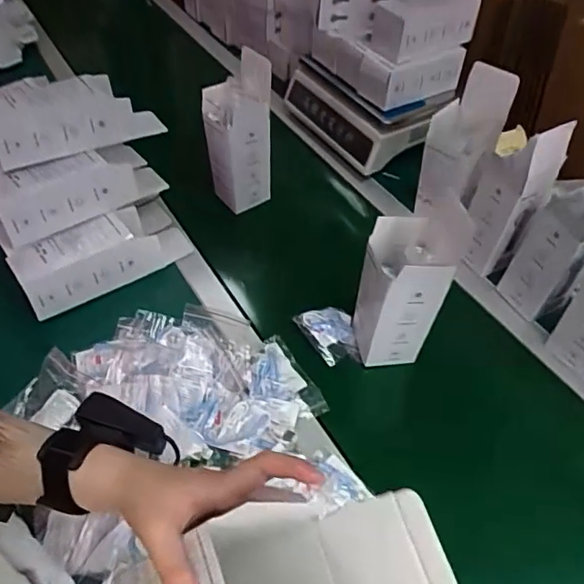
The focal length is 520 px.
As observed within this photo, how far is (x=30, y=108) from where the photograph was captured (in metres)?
0.698

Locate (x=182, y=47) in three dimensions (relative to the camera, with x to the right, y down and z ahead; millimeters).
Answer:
(-277, -618, 1308)

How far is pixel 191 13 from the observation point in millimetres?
1302

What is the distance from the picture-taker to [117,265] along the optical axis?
74.9 cm

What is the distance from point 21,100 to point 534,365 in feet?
2.591

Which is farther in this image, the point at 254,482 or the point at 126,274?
the point at 126,274

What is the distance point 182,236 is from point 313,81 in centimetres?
39.3

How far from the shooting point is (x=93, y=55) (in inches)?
55.34

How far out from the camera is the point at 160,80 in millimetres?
1422

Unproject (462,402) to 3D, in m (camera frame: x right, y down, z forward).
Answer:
(0.260, 0.169, 0.791)

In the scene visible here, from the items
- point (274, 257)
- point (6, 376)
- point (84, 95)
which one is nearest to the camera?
point (6, 376)

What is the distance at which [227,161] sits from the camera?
808mm

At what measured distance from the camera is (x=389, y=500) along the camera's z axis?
272 millimetres

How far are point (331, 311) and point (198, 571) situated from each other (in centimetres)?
46.7

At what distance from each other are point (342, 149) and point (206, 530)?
2.543 ft

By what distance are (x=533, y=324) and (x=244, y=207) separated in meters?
0.479

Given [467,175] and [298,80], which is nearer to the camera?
[467,175]

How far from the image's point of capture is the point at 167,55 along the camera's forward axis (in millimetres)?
1354

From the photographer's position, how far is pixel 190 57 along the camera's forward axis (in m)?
1.298

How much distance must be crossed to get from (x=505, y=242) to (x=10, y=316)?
0.673 meters

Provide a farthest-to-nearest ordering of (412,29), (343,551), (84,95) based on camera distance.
1. (412,29)
2. (84,95)
3. (343,551)

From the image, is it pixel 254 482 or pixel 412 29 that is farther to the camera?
pixel 412 29

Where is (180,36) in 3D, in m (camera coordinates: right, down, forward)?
(-0.280, -0.645, 1.307)
